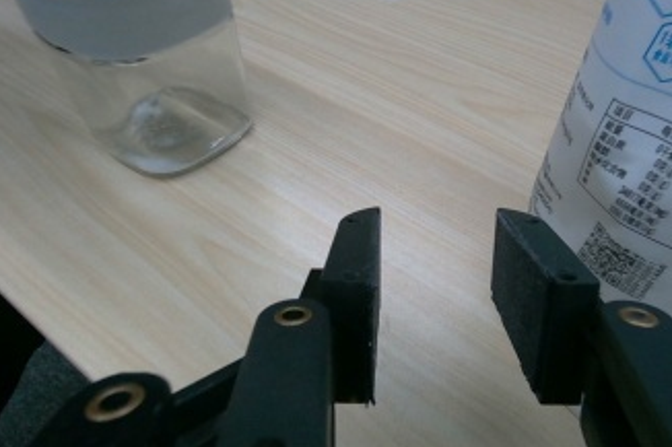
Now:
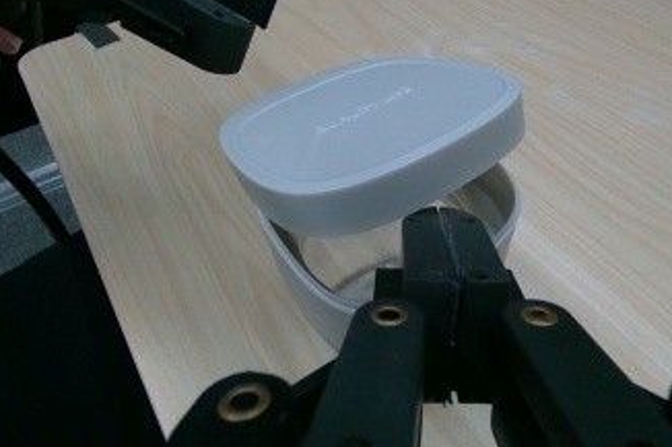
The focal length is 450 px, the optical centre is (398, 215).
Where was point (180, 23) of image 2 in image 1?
moved
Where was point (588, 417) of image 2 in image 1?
on the gripper
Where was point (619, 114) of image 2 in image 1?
out of view
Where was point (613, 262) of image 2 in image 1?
[364, 73]
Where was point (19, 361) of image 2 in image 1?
out of view
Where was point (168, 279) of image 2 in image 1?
out of view
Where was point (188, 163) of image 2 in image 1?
out of view
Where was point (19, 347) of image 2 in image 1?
out of view
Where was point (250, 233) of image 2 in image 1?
[29, 89]
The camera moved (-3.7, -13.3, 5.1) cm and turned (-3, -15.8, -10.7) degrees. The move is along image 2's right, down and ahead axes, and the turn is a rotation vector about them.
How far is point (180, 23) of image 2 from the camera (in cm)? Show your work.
In image 1: it moved, so can't triangulate
Estimated depth ≈ 14.6 cm
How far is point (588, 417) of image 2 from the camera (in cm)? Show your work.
In image 1: it moves with the camera, so can't triangulate
Estimated depth ≈ 5.1 cm
